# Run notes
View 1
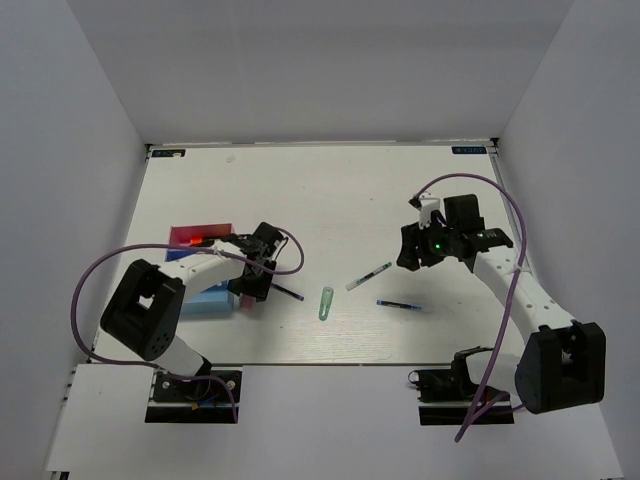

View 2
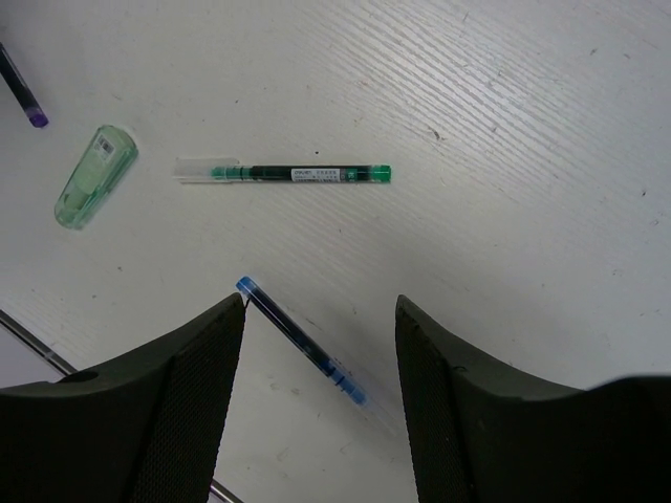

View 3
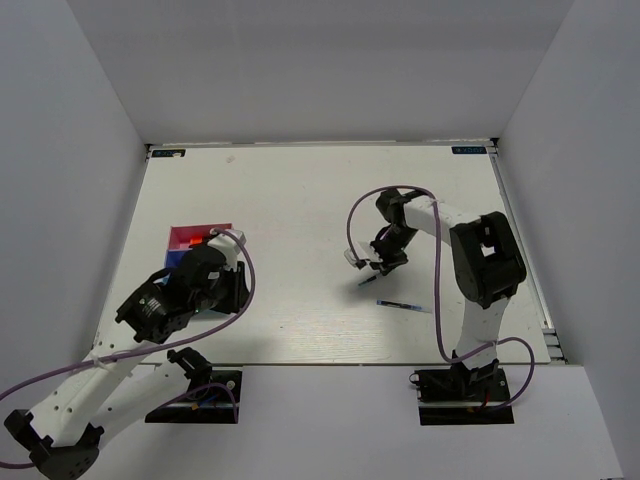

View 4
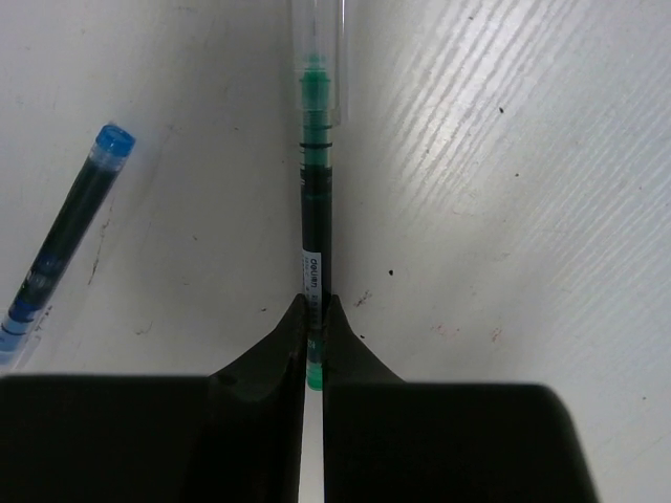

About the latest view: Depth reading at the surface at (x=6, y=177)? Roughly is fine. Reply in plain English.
About 14 centimeters from the camera.

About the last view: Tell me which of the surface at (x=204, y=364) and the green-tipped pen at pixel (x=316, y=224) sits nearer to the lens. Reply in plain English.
It looks like the green-tipped pen at pixel (x=316, y=224) is nearer.

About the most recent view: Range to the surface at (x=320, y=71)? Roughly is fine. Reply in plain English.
11 centimeters from the camera.

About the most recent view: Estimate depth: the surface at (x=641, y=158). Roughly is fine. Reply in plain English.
12 centimeters, roughly.

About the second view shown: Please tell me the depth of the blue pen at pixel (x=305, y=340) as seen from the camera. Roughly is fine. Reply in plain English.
The blue pen at pixel (x=305, y=340) sits about 27 centimeters away.

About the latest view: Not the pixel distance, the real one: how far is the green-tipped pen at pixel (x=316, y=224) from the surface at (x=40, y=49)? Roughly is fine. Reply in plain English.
About 10 centimeters apart.

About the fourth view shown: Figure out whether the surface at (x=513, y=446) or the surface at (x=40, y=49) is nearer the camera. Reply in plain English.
The surface at (x=513, y=446) is closest.

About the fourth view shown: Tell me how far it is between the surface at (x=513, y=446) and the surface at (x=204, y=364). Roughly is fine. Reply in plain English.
About 15 centimeters apart.

